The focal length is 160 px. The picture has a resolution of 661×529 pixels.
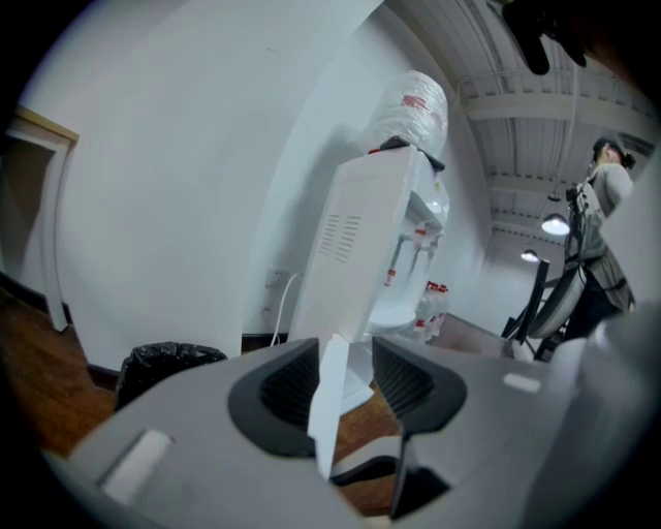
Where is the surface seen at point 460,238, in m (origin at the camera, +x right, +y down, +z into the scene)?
(1.506, -0.305, 1.557)

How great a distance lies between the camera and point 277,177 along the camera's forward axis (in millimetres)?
507

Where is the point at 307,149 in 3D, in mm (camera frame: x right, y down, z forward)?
(-106, -447, 523)

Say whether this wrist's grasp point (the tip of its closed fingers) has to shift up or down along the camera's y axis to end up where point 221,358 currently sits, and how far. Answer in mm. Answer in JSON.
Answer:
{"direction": "down", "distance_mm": 154}

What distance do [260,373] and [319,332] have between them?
35.4 cm

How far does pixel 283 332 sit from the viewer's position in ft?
2.264

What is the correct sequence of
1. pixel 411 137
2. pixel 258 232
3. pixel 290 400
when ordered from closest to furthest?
pixel 290 400, pixel 411 137, pixel 258 232

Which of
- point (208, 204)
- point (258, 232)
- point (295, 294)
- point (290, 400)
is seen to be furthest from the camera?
point (295, 294)

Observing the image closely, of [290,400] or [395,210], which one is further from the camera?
[395,210]

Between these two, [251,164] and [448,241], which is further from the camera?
[448,241]

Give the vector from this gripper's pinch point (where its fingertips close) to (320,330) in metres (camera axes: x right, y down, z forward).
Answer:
(-0.044, 0.122, 0.279)

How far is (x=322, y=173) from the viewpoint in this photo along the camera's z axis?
1.905 feet

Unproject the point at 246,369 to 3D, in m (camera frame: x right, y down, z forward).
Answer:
(-0.044, 0.053, 0.063)

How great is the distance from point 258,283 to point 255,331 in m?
0.235

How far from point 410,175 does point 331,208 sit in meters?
0.237

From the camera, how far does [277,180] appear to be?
0.510 m

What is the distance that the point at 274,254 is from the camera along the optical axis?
580mm

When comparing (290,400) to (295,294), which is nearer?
(290,400)

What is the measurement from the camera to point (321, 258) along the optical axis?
0.438 m

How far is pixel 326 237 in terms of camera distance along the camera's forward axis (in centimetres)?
43.4

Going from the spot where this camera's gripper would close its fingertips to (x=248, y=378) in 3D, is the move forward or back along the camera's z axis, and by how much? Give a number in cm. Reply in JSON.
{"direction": "back", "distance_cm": 5.4}

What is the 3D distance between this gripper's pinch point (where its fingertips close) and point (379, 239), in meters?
0.226

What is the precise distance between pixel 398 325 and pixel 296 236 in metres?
0.477

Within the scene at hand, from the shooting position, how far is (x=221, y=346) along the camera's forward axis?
32.2 centimetres

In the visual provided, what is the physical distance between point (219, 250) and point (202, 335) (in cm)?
21.5

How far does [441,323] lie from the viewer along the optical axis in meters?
1.380

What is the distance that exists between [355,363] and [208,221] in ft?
2.130
